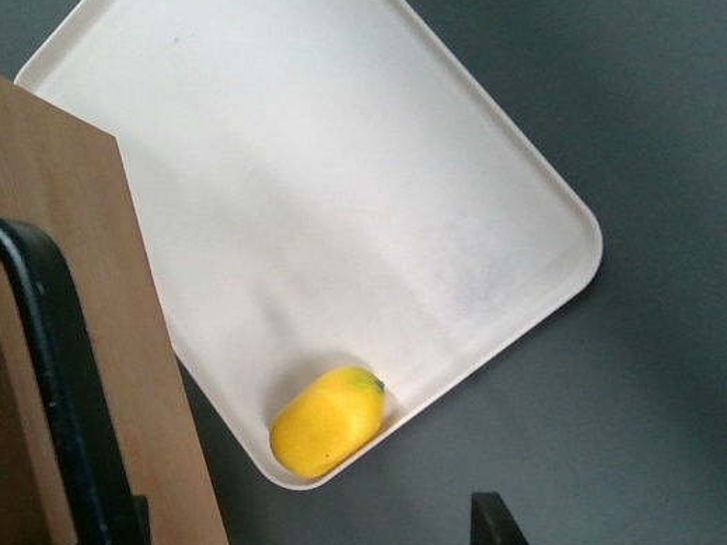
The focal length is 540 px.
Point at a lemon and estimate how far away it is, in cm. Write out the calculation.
Position in the image: (325, 421)
Edges: (281, 463), (378, 380)
Apparent size = √((378 − 281)² + (463 − 380)²) = 128 px
True size ≈ 7.9 cm
Distance = focal length × true size ÷ apparent size = 540 × 7.9 ÷ 128 = 33.3 cm
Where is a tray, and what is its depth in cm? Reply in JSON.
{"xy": [306, 191], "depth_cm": 36.3}
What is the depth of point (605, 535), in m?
0.326
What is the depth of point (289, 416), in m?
0.330
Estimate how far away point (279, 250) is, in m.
0.369
